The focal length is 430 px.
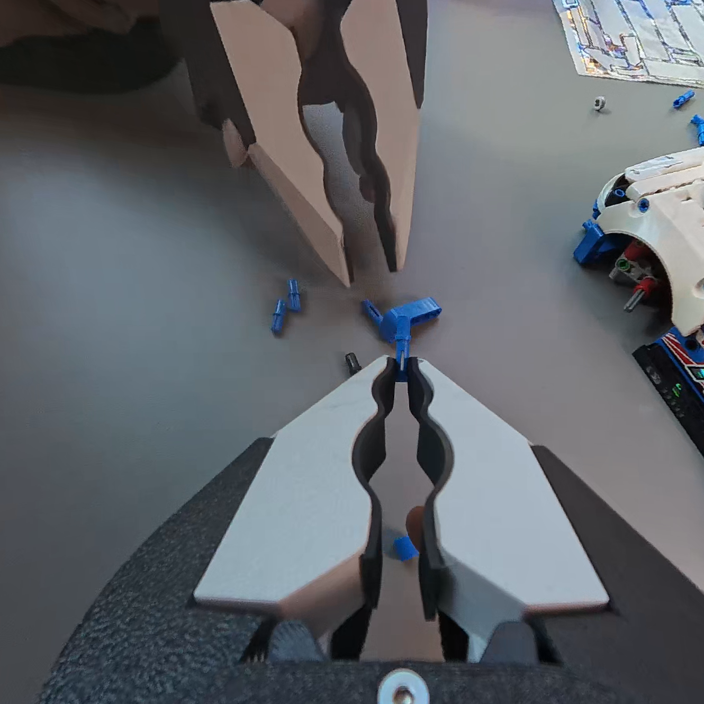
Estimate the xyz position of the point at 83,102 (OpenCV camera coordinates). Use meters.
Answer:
(-0.141, -0.131, 0.270)

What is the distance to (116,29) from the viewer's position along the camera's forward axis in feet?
0.878

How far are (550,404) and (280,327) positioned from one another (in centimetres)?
12.8

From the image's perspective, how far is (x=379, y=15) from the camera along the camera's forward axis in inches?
6.92

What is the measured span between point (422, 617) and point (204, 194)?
0.735 ft

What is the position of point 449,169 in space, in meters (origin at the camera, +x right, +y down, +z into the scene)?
(0.060, -0.105, 0.260)

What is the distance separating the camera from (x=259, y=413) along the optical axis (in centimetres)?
18.2

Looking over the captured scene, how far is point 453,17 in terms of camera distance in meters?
0.342

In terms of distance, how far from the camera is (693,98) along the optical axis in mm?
314

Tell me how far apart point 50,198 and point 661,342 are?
0.305m

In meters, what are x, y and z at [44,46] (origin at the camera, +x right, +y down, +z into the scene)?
(-0.156, -0.155, 0.267)

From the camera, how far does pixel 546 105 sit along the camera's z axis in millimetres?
297

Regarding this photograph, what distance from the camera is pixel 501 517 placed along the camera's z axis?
0.234 feet

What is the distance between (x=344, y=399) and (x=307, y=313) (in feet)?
0.340

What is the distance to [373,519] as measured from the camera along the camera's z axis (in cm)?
7.4

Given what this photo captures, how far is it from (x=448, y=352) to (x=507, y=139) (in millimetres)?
165

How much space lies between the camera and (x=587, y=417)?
0.183 m
